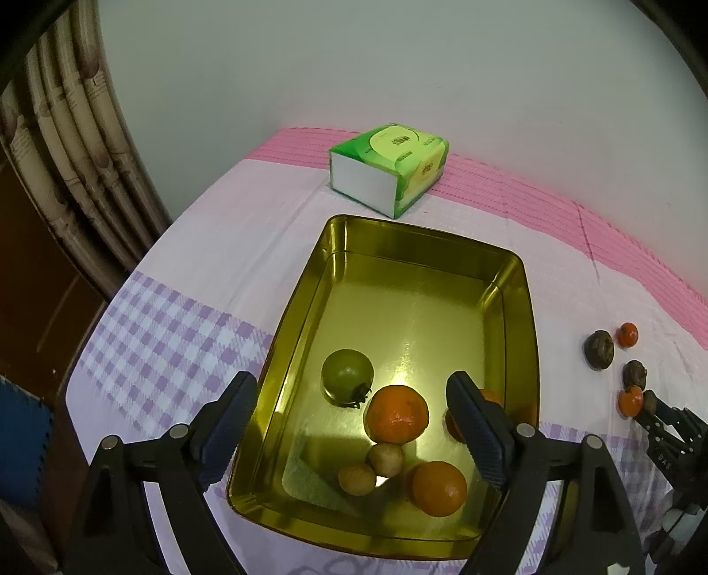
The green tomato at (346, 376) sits 167 mm from the camera.
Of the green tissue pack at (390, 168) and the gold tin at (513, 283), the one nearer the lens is the gold tin.
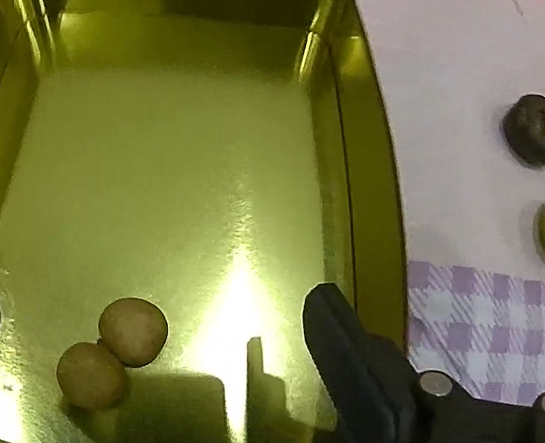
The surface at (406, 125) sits 238 mm from the camera.
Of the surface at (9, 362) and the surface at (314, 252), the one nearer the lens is the surface at (9, 362).
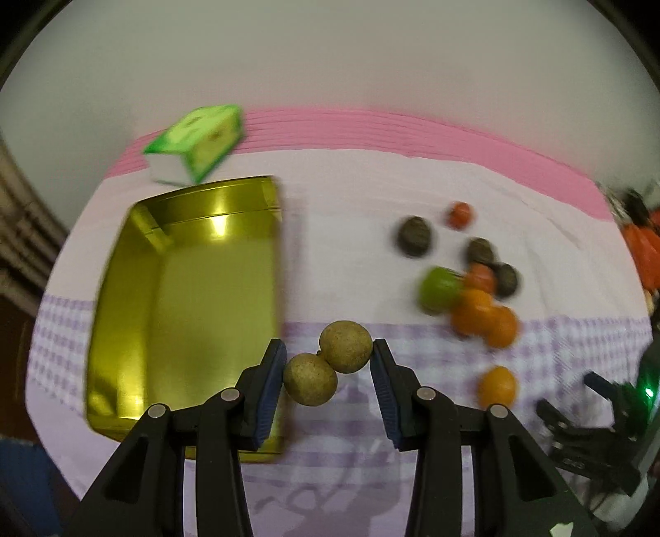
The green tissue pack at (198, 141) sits 254 mm from the camera.
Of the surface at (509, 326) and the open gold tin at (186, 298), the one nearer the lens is the surface at (509, 326).
